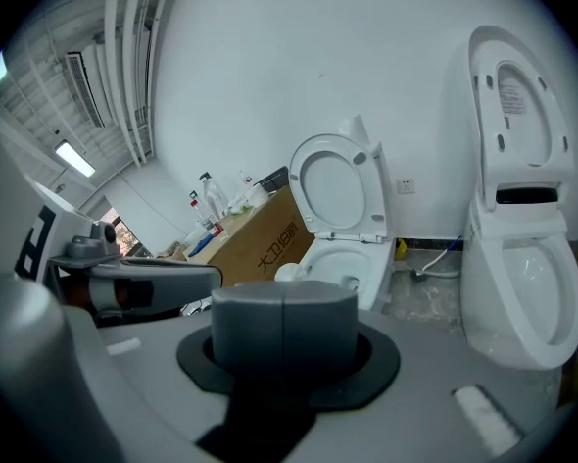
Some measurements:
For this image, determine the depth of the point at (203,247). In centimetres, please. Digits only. 75.6
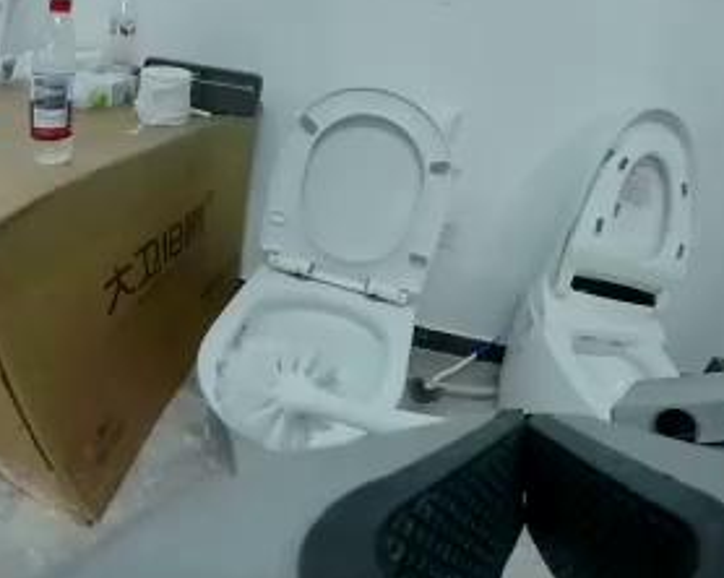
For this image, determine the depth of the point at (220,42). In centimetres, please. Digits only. 95.6
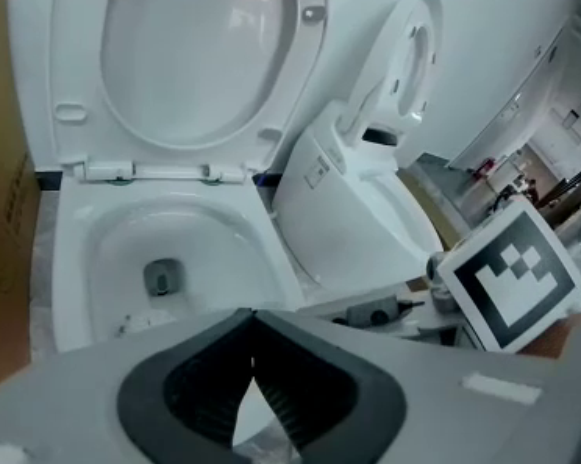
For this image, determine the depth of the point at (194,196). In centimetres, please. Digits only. 38.5
